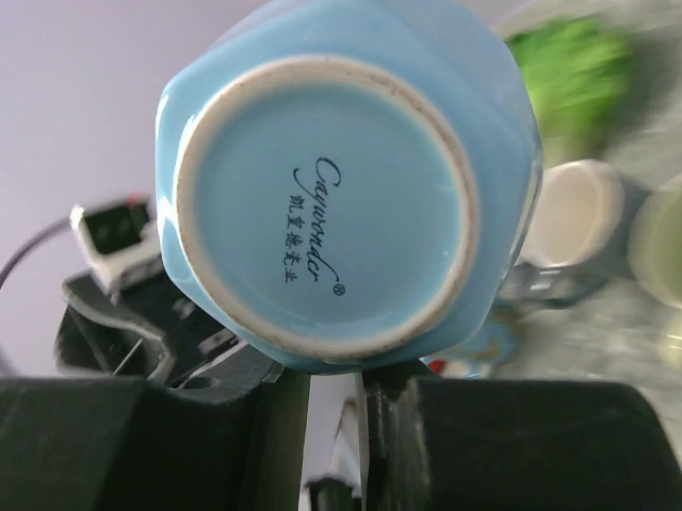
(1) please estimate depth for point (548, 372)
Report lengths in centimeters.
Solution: Roughly 43.7 centimeters.
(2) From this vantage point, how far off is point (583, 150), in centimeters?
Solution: Roughly 43.0 centimeters.
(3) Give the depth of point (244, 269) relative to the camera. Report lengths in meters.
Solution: Roughly 0.074 meters.
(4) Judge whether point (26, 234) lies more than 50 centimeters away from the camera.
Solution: Yes.
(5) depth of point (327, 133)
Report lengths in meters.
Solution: Roughly 0.067 meters.
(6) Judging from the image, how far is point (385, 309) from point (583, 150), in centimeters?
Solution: Roughly 44.1 centimeters.
